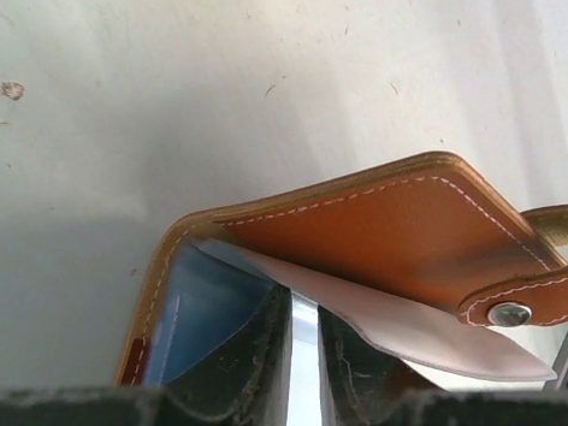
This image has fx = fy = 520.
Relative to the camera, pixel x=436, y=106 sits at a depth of 0.24 m.
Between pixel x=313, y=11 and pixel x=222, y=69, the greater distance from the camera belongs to pixel x=313, y=11.
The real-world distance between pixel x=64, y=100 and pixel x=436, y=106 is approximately 0.17 m.
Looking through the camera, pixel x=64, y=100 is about 0.12 m away.
